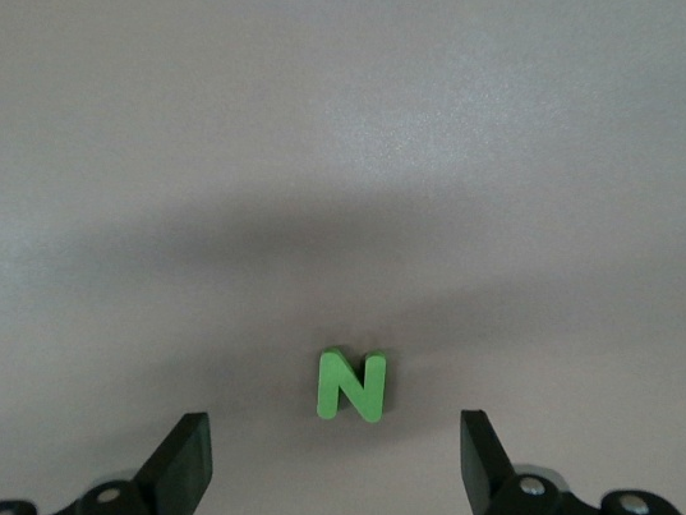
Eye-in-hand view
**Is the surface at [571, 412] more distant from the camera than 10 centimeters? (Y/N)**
Y

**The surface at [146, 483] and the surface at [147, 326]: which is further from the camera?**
The surface at [147, 326] is deeper.

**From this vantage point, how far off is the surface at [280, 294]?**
Roughly 22.6 centimeters.

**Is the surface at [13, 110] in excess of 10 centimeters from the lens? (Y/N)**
Y

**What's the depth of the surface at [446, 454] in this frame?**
Close to 23.2 centimeters.

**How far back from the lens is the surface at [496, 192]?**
The surface at [496, 192] sits about 21.3 centimeters away.

